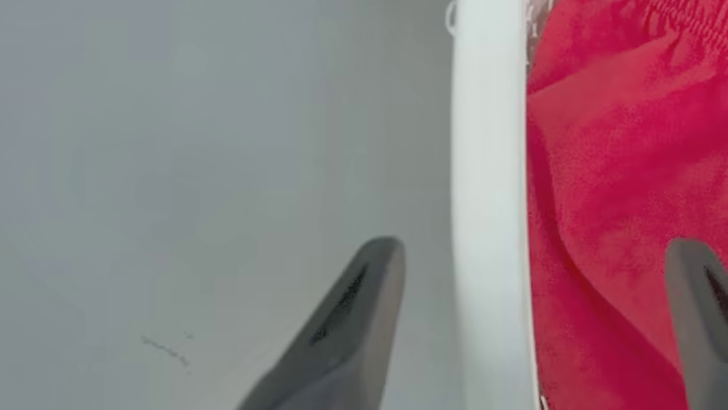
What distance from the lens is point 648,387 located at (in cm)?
15.0

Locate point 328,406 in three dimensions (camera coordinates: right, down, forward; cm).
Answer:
(-0.4, 2.4, 7.9)

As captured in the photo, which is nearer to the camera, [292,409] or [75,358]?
[292,409]

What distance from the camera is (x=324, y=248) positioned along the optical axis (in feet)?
0.791

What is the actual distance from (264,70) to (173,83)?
31 millimetres

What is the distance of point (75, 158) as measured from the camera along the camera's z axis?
0.250 m

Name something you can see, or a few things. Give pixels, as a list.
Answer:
- white loop handle (487, 231)

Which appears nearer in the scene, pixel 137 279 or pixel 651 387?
pixel 651 387

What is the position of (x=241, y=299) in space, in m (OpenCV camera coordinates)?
(-0.042, 0.033, 0.244)

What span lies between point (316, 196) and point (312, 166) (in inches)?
0.42

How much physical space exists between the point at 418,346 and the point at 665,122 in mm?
117

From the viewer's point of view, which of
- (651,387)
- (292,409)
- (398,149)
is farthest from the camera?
(398,149)

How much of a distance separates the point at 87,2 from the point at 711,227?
0.218 meters

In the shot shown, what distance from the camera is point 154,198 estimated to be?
0.247m

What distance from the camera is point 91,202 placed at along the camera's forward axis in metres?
0.249

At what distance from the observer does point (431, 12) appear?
0.239m

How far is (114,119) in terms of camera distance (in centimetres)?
24.9

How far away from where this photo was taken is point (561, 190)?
159 mm
